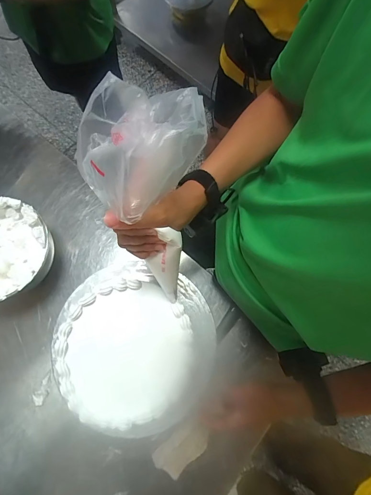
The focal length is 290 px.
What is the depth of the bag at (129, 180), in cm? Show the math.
Endpoints: (196, 88), (158, 282)
True span ≈ 21.6 cm
Span in the image = √((196 − 158)² + (282 − 88)²) = 198 px
Distance from the camera = focal length × true span / span in the image = 290 × 21.6 / 198 = 31.6 cm
